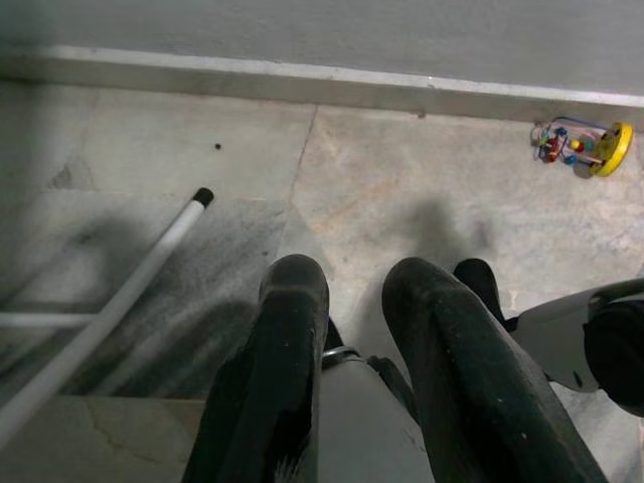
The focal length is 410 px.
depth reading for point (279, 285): 8.1 centimeters
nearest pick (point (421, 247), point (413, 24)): point (413, 24)
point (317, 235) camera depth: 65.1 centimeters
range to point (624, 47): 49.7 centimeters
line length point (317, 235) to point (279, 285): 57.1 centimeters
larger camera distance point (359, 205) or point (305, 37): point (359, 205)
